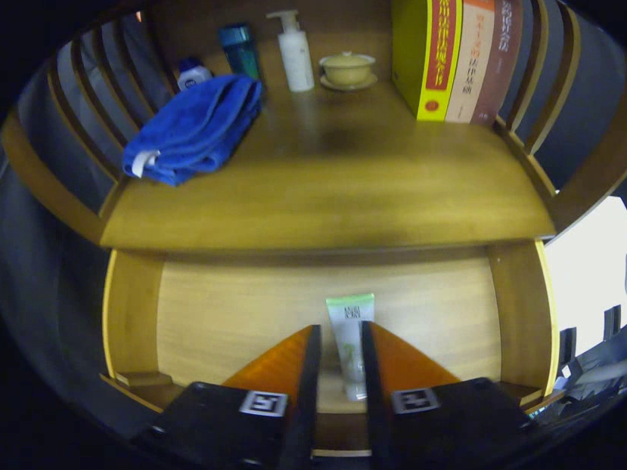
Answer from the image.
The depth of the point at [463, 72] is 7.1 inches.
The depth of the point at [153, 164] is 10.2 inches.
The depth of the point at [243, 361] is 10.4 inches.
